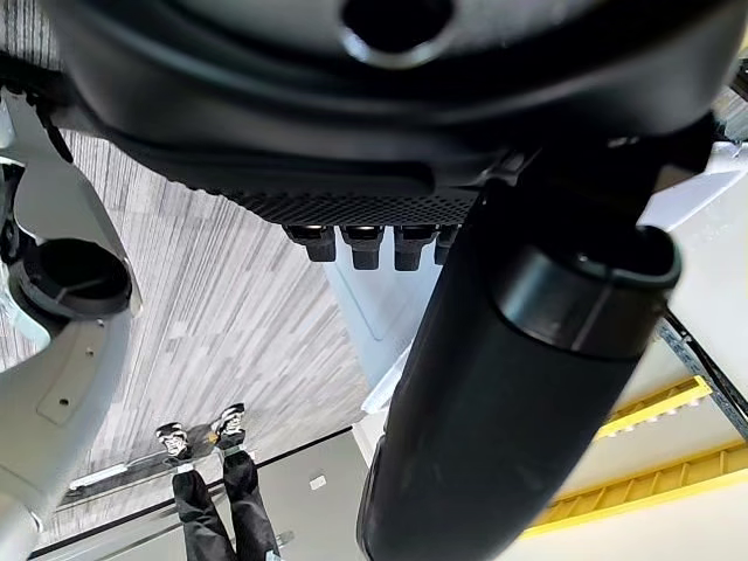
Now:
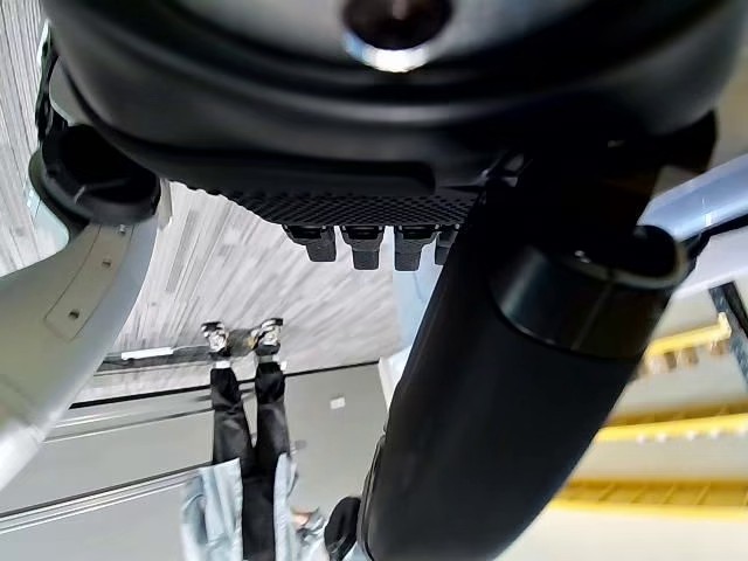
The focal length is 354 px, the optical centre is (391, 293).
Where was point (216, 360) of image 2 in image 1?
[177, 465]
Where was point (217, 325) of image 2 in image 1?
[174, 426]
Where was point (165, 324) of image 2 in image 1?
[115, 438]
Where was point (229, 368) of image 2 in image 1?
[193, 470]
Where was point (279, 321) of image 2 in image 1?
[240, 407]
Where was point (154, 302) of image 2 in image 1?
hidden
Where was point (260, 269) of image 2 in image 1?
[212, 356]
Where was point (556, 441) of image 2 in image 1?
on the gripper
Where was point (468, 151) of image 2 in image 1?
on the gripper
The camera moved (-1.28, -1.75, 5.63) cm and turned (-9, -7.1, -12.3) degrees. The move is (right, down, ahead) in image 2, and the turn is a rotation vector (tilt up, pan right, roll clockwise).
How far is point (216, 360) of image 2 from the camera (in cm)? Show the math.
Same point in image 1: (177, 465)
Lens distortion: small
Corrected for the turn = (177, 465) rotated by (9, 7.1, 12.3) degrees = (219, 354)
Disparity in y = 354 - 360 = -6 px, too small to triangulate
Depth ≈ 166.8 cm
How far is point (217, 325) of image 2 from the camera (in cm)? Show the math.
Same point in image 1: (174, 426)
Lens distortion: small
Corrected for the turn = (174, 426) rotated by (9, 7.1, 12.3) degrees = (221, 320)
Disparity in y = 320 - 325 = -5 px, too small to triangulate
Depth ≈ 162.1 cm
